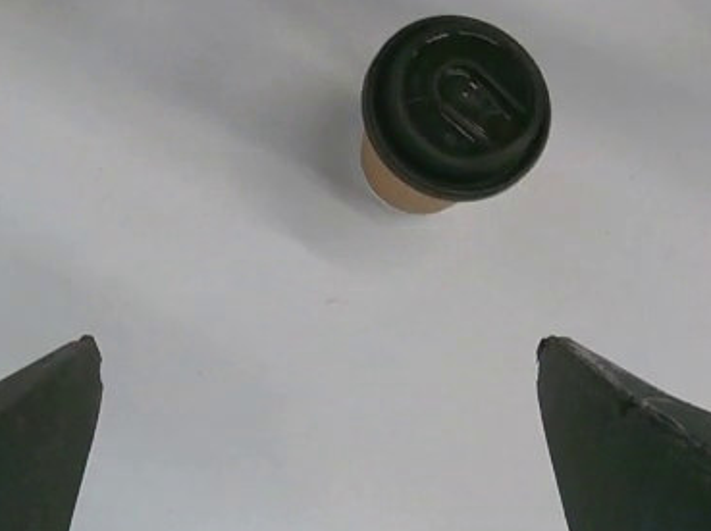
the black lid L/R of the fingertips ... right
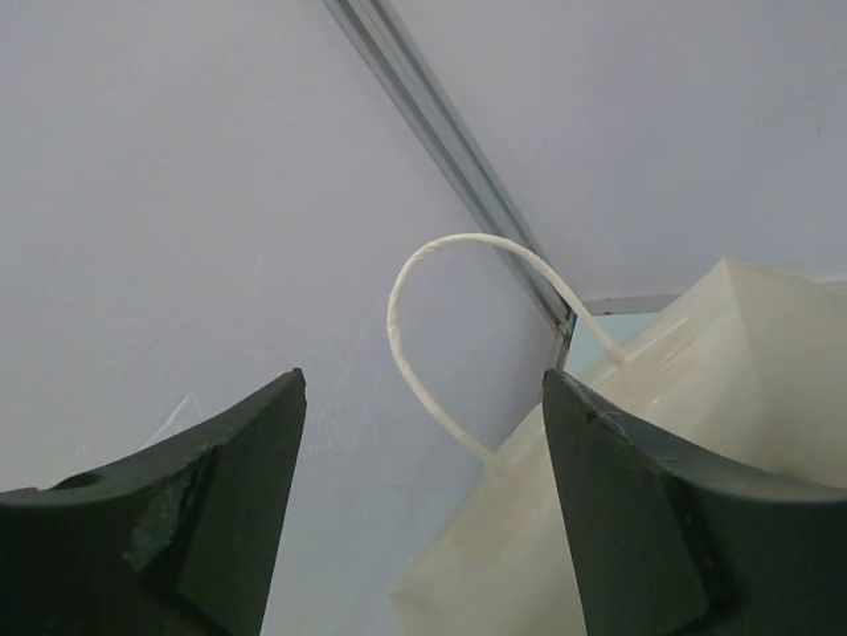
the bag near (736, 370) L/R of the fingertips ... right
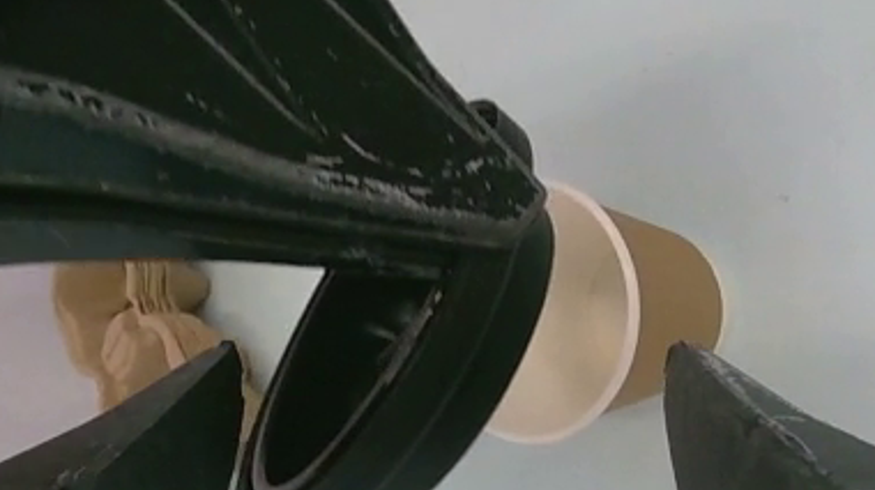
the lidless tan paper cup L/R of the fingertips ... right
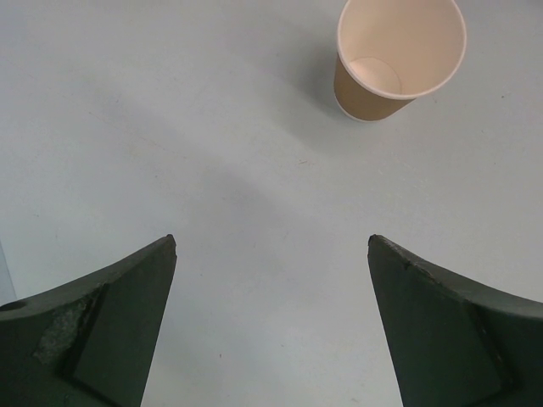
the lidless tan paper cup near (400, 47) L/R of the fingertips ... right
